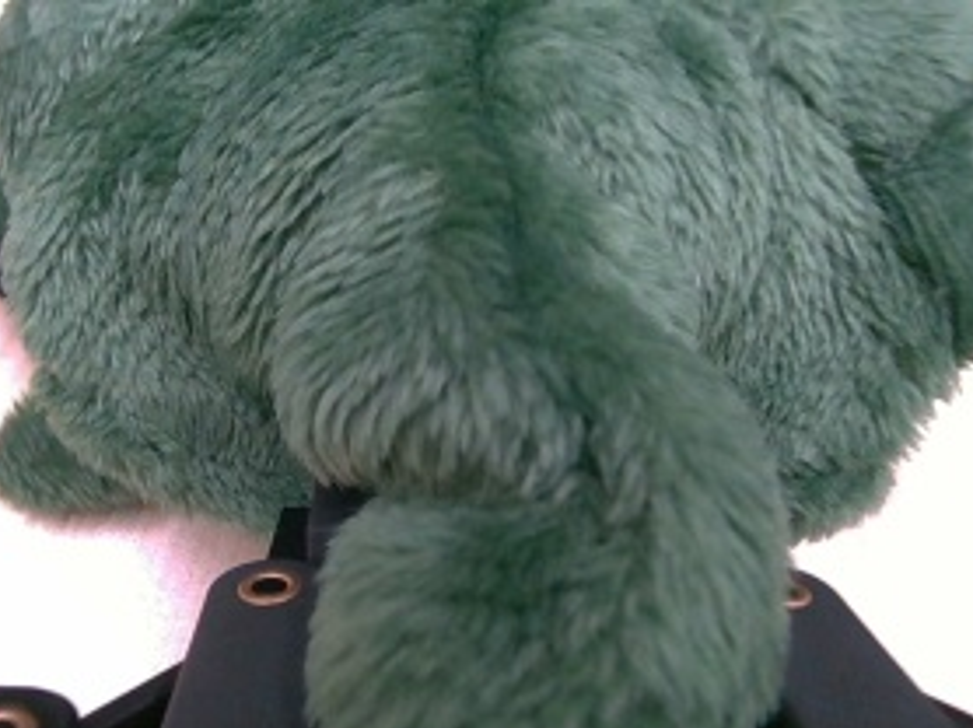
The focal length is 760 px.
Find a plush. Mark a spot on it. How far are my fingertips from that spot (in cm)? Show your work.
Where the fingertips would meet: pixel (474, 470), depth ≈ 11.4 cm
Plush: pixel (554, 267), depth ≈ 7.6 cm
Ahead = object depth - fingertip depth = 7.6 - 11.4 = -3.8 cm
Right of the fingertips ≈ 0.5 cm
Down from the fingertips ≈ -2.3 cm
Total distance = √(ahead² + right² + down²) = √((-3.8)² + 0.5² + (-2.3)²) = 4.5 cm
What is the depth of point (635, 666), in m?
0.061
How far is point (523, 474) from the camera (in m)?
0.069
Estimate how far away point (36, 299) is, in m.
0.096
